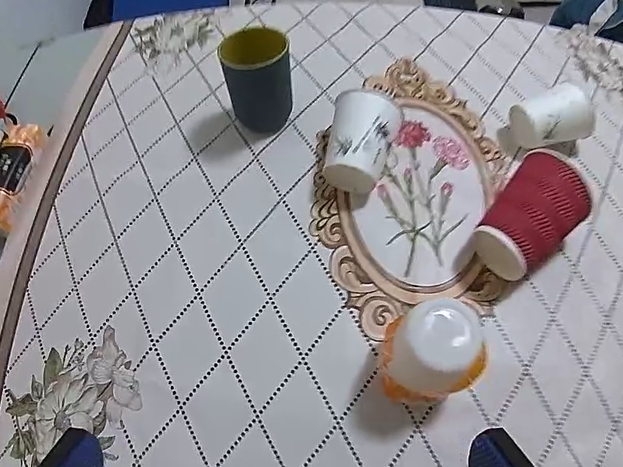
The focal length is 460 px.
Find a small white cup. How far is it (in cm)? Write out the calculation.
Pixel: (365, 125)
Edges: (330, 136), (389, 147)
Span in pixels = √((389 − 330)² + (147 − 136)²) = 60 px
True span ≈ 5.6 cm
Depth = focal length × true span ÷ span in pixels = 460 × 5.6 ÷ 60 = 42.9 cm
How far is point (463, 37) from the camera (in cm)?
52.2
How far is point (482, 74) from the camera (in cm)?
49.4
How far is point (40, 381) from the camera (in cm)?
39.6
